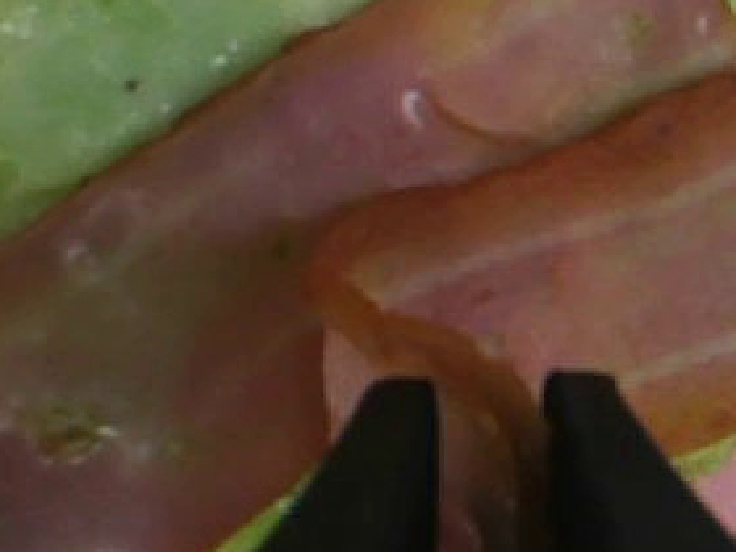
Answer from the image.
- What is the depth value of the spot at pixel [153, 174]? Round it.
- About 14 centimeters.
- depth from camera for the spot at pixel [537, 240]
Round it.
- About 16 centimeters.
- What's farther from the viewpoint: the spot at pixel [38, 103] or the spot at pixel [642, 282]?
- The spot at pixel [642, 282].
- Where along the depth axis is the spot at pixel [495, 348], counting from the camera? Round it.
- About 16 centimeters.
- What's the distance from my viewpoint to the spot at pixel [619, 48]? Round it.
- About 17 centimeters.
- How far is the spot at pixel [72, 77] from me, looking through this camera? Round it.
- About 14 centimeters.
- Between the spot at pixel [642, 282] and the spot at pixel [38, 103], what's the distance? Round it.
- About 8 centimeters.
